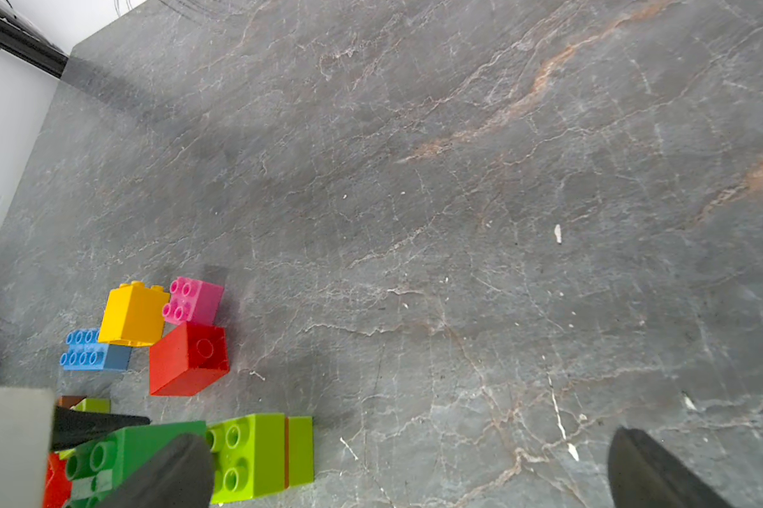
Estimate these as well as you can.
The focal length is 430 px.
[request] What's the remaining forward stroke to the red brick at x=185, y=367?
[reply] That'd be 136 millimeters.
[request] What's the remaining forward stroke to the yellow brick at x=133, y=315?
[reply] That'd be 196 millimeters.
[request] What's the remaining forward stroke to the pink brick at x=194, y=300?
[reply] That'd be 184 millimeters.
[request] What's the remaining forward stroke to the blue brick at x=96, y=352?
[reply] That'd be 194 millimeters.
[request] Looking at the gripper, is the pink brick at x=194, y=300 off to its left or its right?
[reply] Pretty sure it's left.
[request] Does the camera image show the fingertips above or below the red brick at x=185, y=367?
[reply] In the camera image, the fingertips are below the red brick at x=185, y=367.
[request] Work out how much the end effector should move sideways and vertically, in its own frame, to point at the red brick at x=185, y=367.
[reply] The in-plane displacement from the gripper axis to the red brick at x=185, y=367 amounts to 143 millimeters left and 116 millimeters down.
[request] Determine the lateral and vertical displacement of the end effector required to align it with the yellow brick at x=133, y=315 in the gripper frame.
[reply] Move 214 millimeters left and 127 millimeters down.
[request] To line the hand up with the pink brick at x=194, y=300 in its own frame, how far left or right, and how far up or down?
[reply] The gripper should go 156 millimeters left and 105 millimeters down.
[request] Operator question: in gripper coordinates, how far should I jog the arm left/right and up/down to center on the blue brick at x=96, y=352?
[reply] In the gripper's own frame, pointing the fingers straight at the blue brick at x=96, y=352 calls for a shift of 253 millimeters left and 162 millimeters down.
